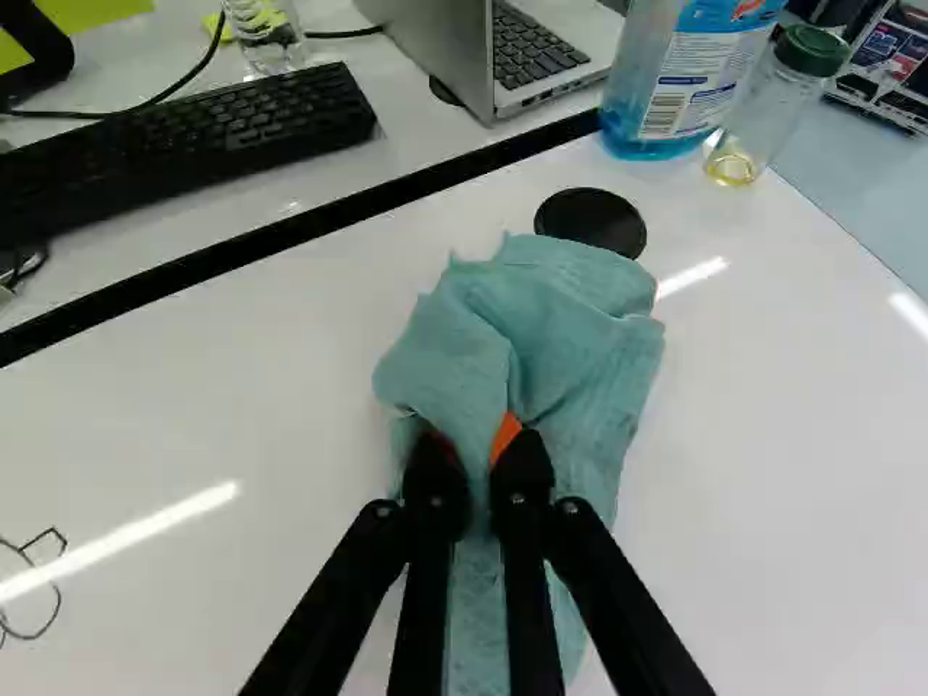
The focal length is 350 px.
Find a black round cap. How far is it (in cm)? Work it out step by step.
Pixel: (590, 219)
Edge pixels: (540, 204), (646, 231)
Span in the image = √((646 − 540)² + (231 − 204)²) = 109 px
Physical span ≈ 8.9 cm
Depth = focal length × physical span / span in the image = 350 × 8.9 / 109 = 28.6 cm
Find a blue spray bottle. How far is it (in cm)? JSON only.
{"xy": [689, 71], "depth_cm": 24.7}
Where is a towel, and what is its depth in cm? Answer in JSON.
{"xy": [558, 341], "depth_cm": 15.9}
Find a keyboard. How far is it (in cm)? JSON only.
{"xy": [190, 144], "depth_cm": 28.1}
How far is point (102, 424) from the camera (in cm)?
21.7
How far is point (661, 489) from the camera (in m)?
0.203
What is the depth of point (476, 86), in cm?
30.2
